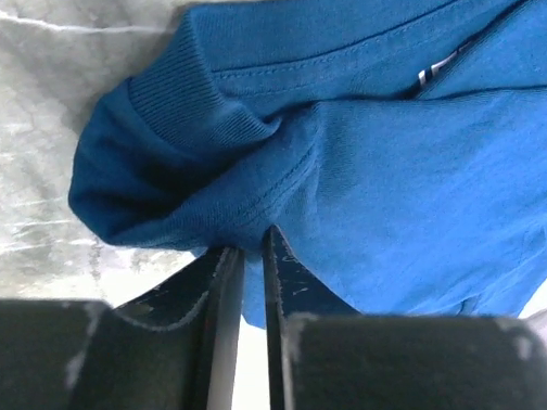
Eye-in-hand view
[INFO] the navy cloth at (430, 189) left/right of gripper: right
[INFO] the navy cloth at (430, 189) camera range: 179 millimeters
